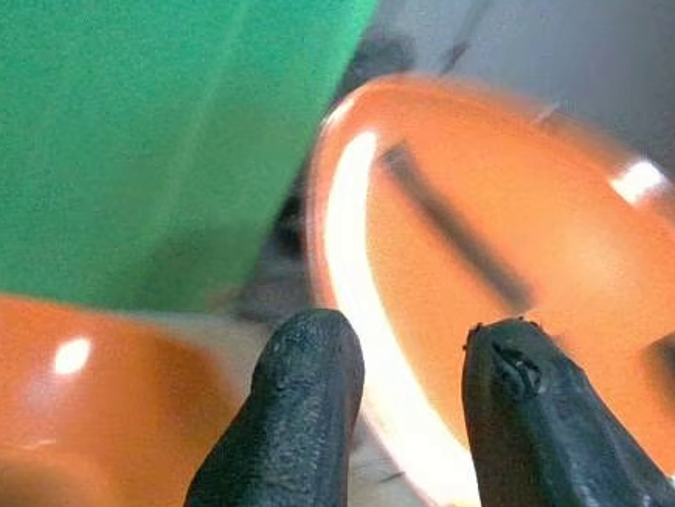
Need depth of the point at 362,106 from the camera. 26.8 centimeters
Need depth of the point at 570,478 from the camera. 6.0 centimeters
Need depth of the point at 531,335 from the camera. 8.4 centimeters
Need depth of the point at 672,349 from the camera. 24.9 centimeters
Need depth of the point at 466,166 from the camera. 28.7 centimeters
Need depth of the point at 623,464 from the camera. 6.2 centimeters
